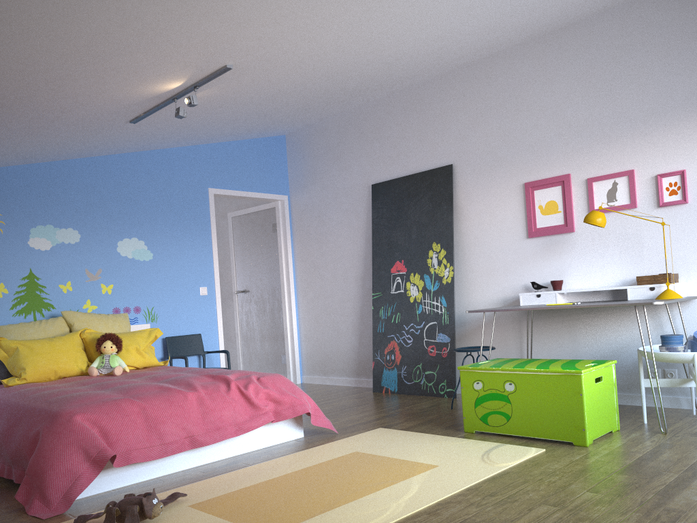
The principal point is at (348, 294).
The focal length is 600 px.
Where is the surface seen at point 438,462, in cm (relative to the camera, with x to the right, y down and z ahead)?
(47, 88, 316)

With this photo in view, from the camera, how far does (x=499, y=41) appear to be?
14.8 feet

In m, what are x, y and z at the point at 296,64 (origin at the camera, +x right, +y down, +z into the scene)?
(-0.32, -1.43, 3.73)

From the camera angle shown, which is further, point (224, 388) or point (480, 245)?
point (480, 245)

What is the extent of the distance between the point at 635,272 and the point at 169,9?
3448mm

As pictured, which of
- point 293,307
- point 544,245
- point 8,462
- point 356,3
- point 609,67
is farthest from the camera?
point 293,307

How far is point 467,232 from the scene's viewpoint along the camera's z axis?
17.1ft

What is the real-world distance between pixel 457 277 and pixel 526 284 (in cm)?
67

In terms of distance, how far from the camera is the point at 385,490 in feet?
9.02

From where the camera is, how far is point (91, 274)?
5.22 meters

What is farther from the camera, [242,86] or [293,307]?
[293,307]

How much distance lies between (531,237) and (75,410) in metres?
3.47

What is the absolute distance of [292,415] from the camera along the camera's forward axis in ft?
12.4

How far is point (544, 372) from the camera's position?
3.42m

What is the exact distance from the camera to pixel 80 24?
2310mm

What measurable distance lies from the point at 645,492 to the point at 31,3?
2.96 m

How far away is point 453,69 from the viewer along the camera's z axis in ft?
17.2

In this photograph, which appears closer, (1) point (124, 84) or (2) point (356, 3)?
(2) point (356, 3)

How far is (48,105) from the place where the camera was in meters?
3.33

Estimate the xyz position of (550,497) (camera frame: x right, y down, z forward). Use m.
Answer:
(0.85, 0.85, 2.53)

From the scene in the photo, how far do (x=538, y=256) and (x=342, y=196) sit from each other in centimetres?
228

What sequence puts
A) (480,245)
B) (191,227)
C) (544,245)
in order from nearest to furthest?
1. (544,245)
2. (480,245)
3. (191,227)

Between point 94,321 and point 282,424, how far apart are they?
2.00 m
